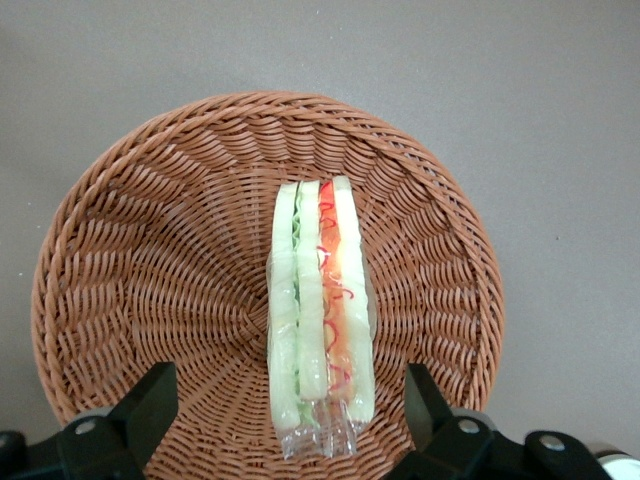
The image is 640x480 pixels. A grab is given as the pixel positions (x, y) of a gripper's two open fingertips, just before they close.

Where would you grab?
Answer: [[239, 342], [399, 325]]

